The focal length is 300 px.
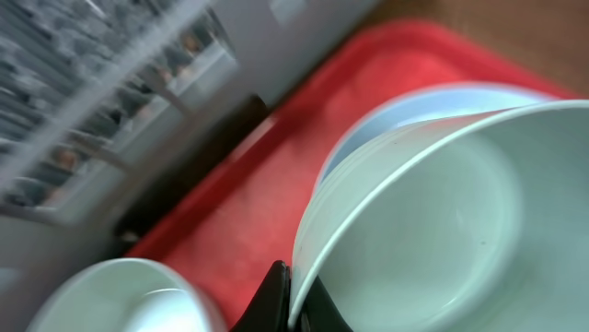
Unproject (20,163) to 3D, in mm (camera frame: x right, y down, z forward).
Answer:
(-132, -1, 144)

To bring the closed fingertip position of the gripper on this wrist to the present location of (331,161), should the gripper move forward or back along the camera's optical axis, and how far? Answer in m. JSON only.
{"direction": "forward", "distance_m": 0.100}

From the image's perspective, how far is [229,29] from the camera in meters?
0.175

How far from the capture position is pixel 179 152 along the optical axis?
0.208 metres

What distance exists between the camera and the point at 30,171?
149 millimetres

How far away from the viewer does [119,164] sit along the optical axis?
0.182 m

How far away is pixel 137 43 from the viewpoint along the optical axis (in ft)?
0.497

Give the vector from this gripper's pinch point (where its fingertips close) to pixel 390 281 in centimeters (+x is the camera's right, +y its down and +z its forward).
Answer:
(3.8, 1.0, 1.9)

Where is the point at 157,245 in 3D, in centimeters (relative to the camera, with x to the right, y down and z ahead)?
(-9.6, 5.8, 21.4)

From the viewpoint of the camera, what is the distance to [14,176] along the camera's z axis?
0.144 m

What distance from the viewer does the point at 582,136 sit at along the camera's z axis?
0.085 metres

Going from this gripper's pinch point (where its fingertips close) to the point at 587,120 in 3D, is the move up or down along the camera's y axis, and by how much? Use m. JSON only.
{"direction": "up", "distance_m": 0.047}

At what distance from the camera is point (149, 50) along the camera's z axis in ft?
0.503

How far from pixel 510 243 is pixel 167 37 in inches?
7.14

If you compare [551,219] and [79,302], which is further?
[79,302]

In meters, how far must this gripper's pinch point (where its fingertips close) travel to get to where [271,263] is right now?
0.109

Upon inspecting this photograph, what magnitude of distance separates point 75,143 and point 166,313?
12.2 centimetres

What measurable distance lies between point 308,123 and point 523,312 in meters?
0.164

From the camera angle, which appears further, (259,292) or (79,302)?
(79,302)

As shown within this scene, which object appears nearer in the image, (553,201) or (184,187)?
(553,201)

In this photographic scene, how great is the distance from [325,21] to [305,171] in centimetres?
11.5

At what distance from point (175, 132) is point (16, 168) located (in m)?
0.081

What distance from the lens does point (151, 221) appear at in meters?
0.221

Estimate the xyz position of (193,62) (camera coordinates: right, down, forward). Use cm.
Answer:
(-5.8, -6.1, 17.5)

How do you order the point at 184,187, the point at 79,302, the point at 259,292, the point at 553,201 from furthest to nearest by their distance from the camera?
the point at 184,187 > the point at 79,302 > the point at 553,201 > the point at 259,292

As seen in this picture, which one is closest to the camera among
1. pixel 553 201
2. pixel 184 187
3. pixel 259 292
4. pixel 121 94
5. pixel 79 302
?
pixel 259 292

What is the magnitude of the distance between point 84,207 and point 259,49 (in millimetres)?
149
